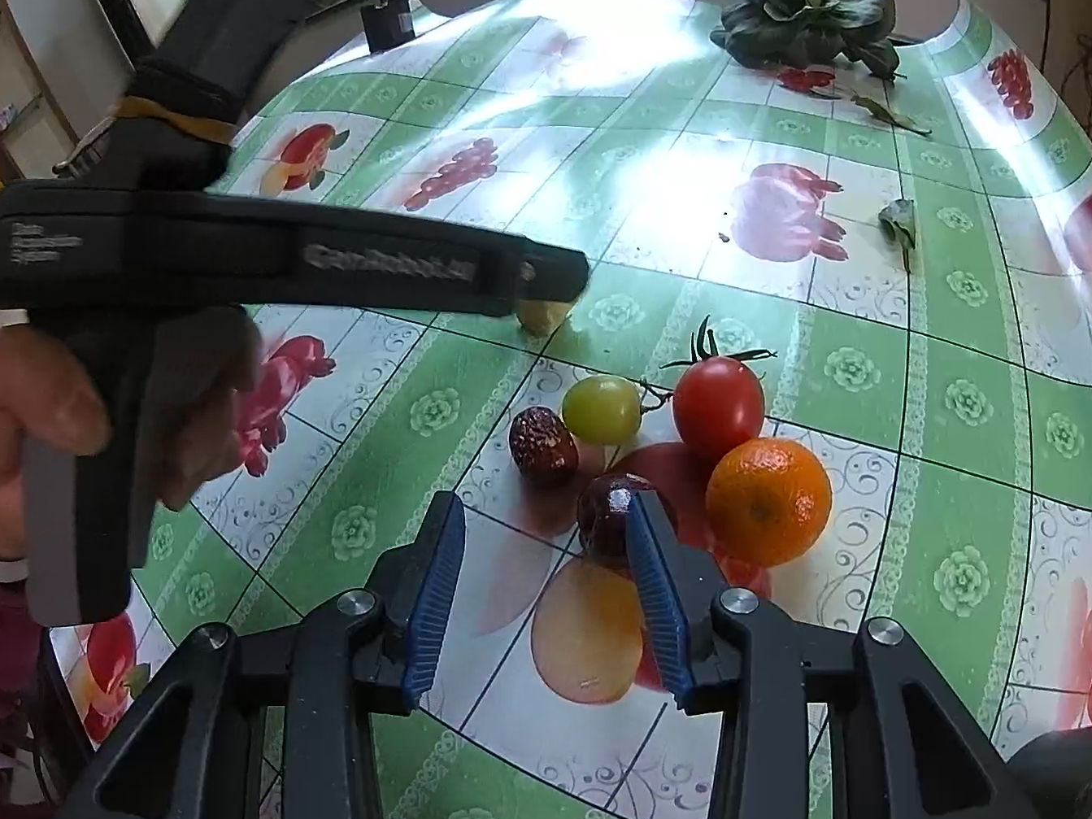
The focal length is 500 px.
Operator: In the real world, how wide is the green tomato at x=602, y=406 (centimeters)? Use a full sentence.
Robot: The width of the green tomato at x=602, y=406 is 2.6 cm.
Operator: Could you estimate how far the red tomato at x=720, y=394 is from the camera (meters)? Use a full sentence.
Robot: In camera coordinates, the red tomato at x=720, y=394 has a depth of 0.142 m.
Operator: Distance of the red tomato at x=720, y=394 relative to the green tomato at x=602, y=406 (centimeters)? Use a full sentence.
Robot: The straight-line distance between the green tomato at x=602, y=406 and the red tomato at x=720, y=394 is 3.7 cm.
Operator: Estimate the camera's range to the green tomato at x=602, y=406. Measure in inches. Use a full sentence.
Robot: The depth of the green tomato at x=602, y=406 is 6.2 in.
